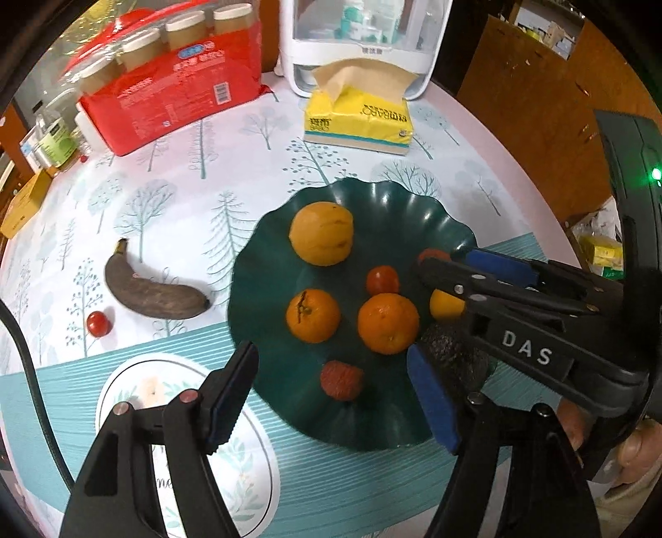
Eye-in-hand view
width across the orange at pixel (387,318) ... 4.3 cm
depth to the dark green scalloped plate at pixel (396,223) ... 23.6 cm
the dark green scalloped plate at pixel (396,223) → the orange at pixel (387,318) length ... 11.1 cm
